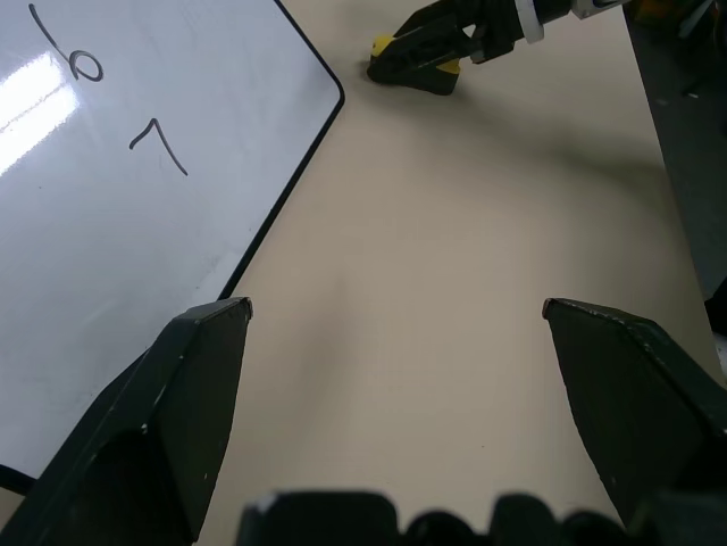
Input: Which one's further back, pixel (172, 373) or pixel (375, 72)?
A: pixel (172, 373)
B: pixel (375, 72)
Output: B: pixel (375, 72)
Input: Say which is more distant from the camera: pixel (410, 42) or pixel (59, 75).
A: pixel (59, 75)
B: pixel (410, 42)
Output: B: pixel (410, 42)
Input: How far away from the viewer does pixel (623, 333) sit?
A: 5.7 in
B: 4.1 in
C: 2.9 in
Output: C: 2.9 in
Input: How much distance lies between pixel (419, 340) and pixel (59, 75), point to point?
A: 4.0 in
B: 7.0 in
C: 2.3 in
D: 1.3 in
Output: B: 7.0 in
Input: What's the camera's distance to pixel (416, 27)?
A: 1.8 in
B: 6.1 in
C: 11.4 in
D: 3.3 in
Output: C: 11.4 in
Input: Say the depth of pixel (419, 340).
A: 8.4 in
B: 15.7 in
C: 29.1 in
Output: A: 8.4 in
Input: Not the pixel distance, the real one: how far is pixel (410, 42) from pixel (623, 333)?
A: 4.9 in
B: 2.2 in
C: 23.0 in
D: 10.6 in
Output: D: 10.6 in
Input: How far is pixel (375, 72) away from pixel (172, 373)?
A: 11.7 in
B: 5.5 in
Output: A: 11.7 in
